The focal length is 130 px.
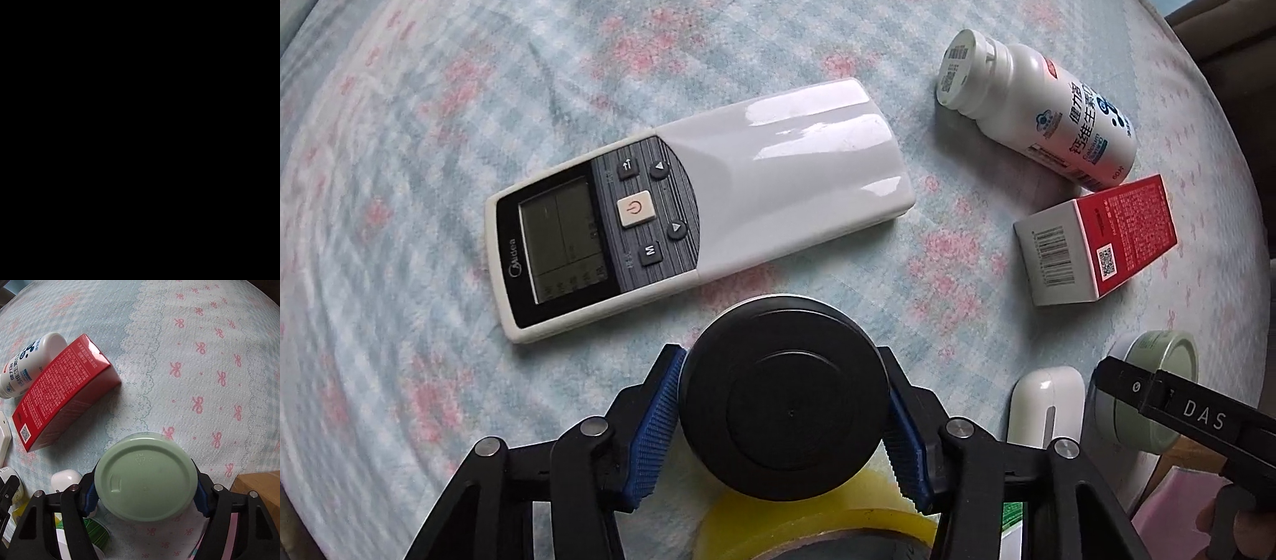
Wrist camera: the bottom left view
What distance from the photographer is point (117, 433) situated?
118 mm

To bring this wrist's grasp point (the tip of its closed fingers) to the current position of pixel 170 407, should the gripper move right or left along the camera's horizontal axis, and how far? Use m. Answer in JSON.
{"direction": "right", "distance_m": 0.020}

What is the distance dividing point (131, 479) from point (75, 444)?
7.4cm

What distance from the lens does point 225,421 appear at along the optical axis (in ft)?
0.36

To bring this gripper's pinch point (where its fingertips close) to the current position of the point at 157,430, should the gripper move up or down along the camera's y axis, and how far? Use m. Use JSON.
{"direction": "up", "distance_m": 0.034}

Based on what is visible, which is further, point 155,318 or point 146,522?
point 155,318

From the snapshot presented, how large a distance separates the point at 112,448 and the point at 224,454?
10.8 centimetres

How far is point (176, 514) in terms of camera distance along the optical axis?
7.4cm

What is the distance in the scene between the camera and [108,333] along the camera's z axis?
11.6 centimetres

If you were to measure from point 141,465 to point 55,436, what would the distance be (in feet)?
0.30

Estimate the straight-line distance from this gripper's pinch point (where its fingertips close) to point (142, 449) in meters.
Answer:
0.06

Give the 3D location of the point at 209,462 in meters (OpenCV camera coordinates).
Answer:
(0.068, 0.041, 0.112)

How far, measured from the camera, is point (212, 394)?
11.1 centimetres

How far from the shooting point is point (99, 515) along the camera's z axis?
0.12 m

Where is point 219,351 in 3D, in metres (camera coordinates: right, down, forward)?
(0.085, -0.075, 0.110)

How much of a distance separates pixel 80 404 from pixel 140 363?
6.5 cm

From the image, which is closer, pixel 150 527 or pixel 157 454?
pixel 157 454

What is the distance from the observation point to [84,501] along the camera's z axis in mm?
65

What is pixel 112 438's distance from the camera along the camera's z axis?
11.8 centimetres

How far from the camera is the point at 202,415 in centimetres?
11.2

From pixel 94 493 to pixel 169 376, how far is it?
11.5 cm

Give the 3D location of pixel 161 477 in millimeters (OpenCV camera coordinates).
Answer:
(13, 35, 76)

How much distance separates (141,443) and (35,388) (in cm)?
9.6

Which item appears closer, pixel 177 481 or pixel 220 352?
pixel 177 481

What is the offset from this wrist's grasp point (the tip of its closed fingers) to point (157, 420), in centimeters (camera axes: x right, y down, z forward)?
(0.9, -4.4, -1.2)
